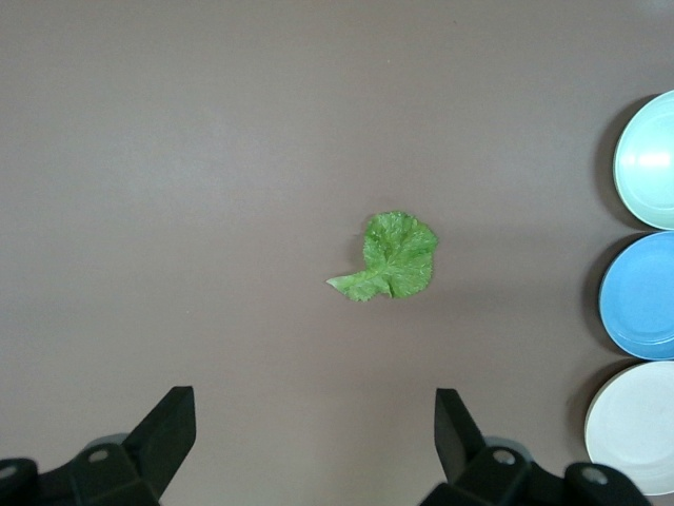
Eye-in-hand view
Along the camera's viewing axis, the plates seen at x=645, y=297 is 61.6 centimetres out.
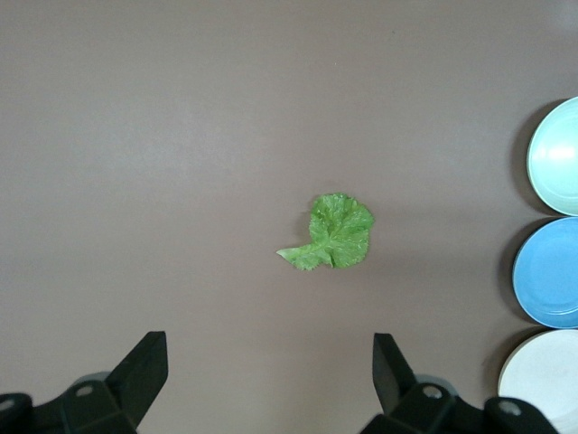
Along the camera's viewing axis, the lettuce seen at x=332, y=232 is 58.9 centimetres out.
